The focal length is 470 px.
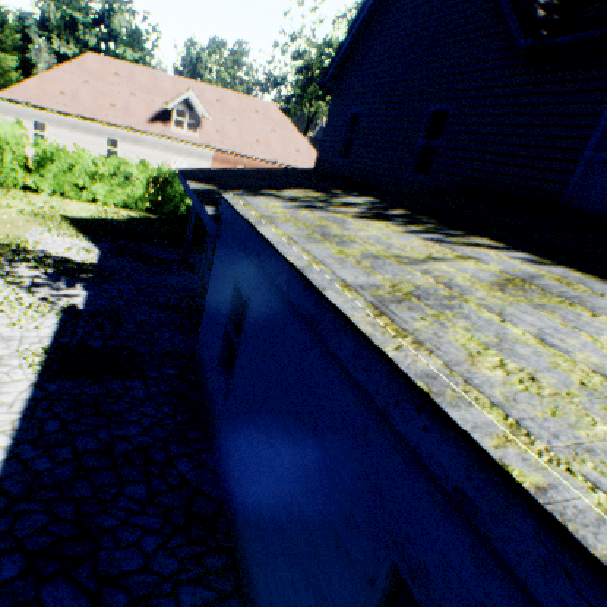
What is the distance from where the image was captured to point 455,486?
6.95ft

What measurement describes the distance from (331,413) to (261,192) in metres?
5.92

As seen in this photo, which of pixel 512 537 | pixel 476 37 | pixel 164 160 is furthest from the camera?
pixel 164 160

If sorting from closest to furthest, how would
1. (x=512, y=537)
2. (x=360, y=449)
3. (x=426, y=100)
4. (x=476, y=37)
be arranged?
(x=512, y=537), (x=360, y=449), (x=476, y=37), (x=426, y=100)

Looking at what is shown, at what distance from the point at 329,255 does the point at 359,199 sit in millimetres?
3880

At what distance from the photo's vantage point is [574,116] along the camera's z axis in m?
8.46

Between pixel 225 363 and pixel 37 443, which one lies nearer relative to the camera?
pixel 37 443

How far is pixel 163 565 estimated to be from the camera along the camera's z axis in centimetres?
469

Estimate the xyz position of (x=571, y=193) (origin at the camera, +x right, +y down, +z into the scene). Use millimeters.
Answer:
(4177, -1655, 8242)

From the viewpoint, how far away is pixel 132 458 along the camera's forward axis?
6.21 m

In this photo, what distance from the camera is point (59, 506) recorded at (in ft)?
16.5

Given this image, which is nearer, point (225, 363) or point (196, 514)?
point (196, 514)

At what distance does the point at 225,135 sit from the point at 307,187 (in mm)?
27554

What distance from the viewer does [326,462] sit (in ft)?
11.2

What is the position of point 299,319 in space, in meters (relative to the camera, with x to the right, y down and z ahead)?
(-0.06, 0.17, 4.38)

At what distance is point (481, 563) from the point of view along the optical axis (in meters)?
1.97

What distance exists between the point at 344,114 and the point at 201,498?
48.1 ft

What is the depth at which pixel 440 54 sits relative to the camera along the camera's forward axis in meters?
12.3

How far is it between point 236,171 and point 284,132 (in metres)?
26.1

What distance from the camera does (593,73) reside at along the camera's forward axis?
27.2 ft

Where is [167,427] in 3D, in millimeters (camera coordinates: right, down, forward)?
(-2199, 2010, 7140)

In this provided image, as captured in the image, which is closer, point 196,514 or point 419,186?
point 196,514

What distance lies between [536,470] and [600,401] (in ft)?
2.51
